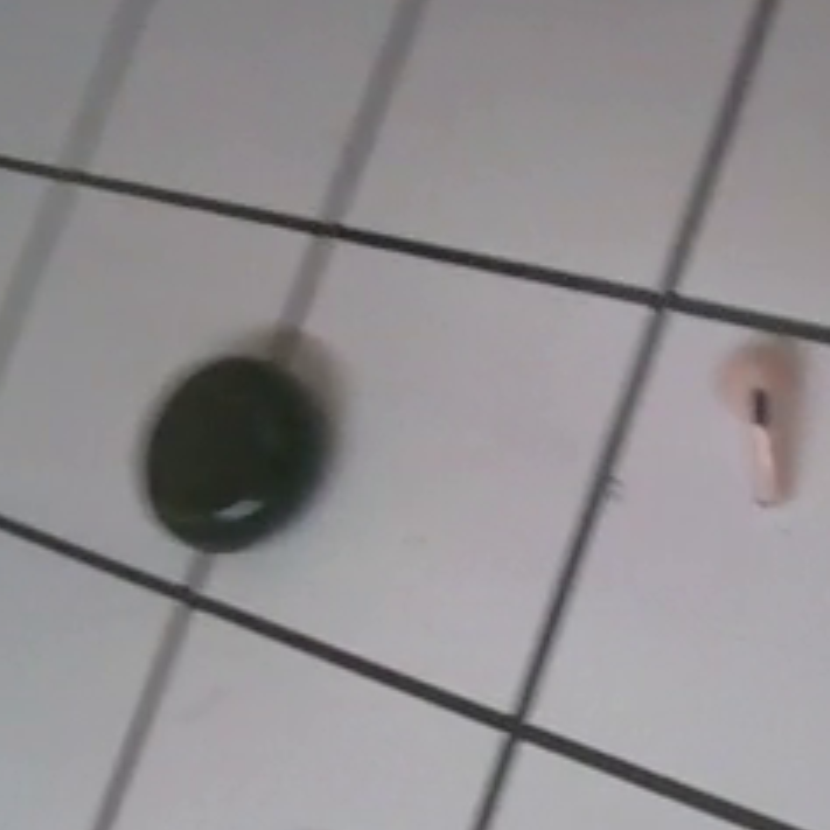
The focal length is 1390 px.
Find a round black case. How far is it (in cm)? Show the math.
Location: (232, 450)
Endpoints: (161, 525), (307, 379)
Apparent size = sqrt((307 - 161)**2 + (525 - 379)**2) = 206 px
Physical size ~ 5.0 cm
Distance = focal length * physical size / apparent size = 1390 * 5.0 / 206 = 33.7 cm
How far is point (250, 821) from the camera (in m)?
0.32
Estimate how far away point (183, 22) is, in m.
0.40
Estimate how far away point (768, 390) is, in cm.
29.4
